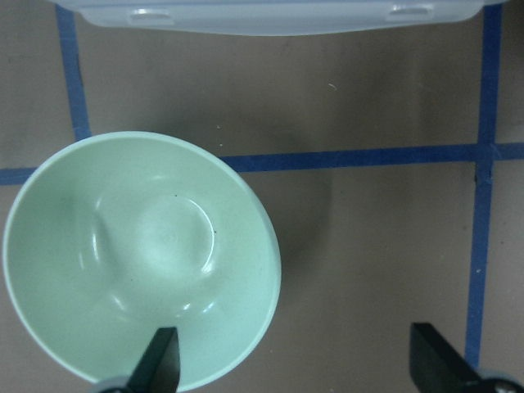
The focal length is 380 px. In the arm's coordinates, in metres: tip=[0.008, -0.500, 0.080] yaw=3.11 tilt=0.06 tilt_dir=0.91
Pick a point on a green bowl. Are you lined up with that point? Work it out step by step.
Green bowl: pixel (135, 235)
Spot straight below the gripper: (288, 272)
Offset right in the image ≈ -0.092 m
Offset up in the image ≈ 0.026 m
Image right, in the arm's axes = (cos(yaw), sin(yaw)) = (cos(3.11), sin(3.11)) = (-1.000, 0.032)
Image up, in the arm's axes = (-sin(yaw), cos(yaw)) = (-0.032, -1.000)
Move = offset right · image right + offset up · image up = -0.092 · (-1.000, 0.032) + 0.026 · (-0.032, -1.000) = (0.091, -0.029) m
New position = tip + move = (0.008, -0.500) + (0.091, -0.029) = (0.099, -0.529) m
Distance to move = √(0.091² + (-0.029)²) = 0.096 m
Lined up (within 0.02 m)? 0.096 ≥ 0.02, so no
